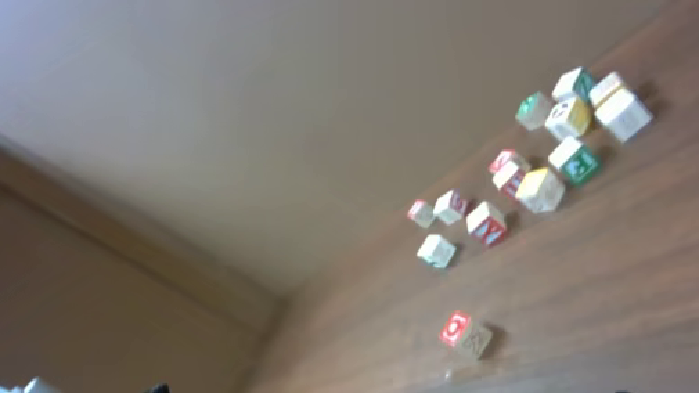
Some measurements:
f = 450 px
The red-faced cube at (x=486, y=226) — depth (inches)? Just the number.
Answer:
19.0
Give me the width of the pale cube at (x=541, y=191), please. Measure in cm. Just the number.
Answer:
4.2
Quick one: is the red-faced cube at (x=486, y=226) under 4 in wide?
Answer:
yes
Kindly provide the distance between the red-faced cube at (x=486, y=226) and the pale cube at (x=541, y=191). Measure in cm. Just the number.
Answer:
7.4
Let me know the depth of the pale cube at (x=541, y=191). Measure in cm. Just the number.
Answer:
43.0
